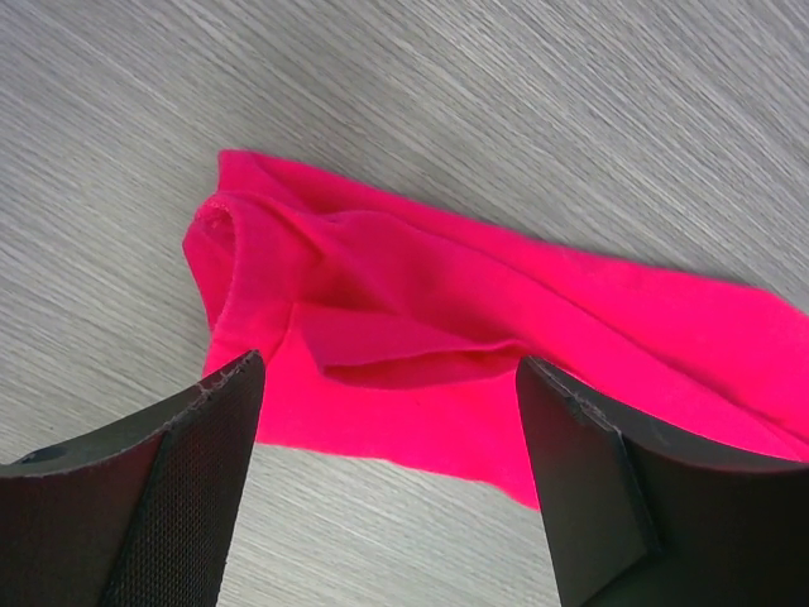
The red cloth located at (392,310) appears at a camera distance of 20.2 cm.
